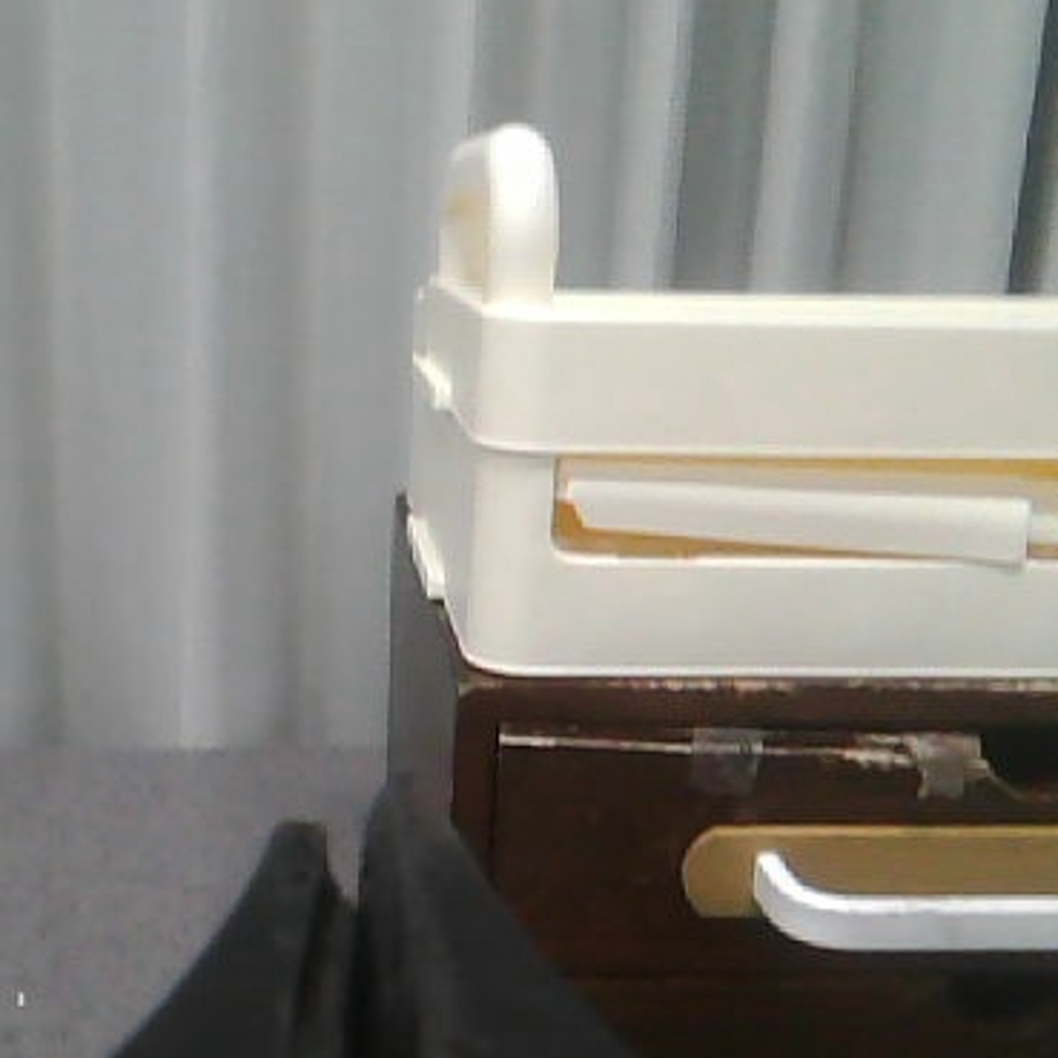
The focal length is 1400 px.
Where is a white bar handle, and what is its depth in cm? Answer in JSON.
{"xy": [497, 236], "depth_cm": 40.0}
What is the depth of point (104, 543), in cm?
82.7
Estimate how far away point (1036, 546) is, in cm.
39.7
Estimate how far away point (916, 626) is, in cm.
39.9
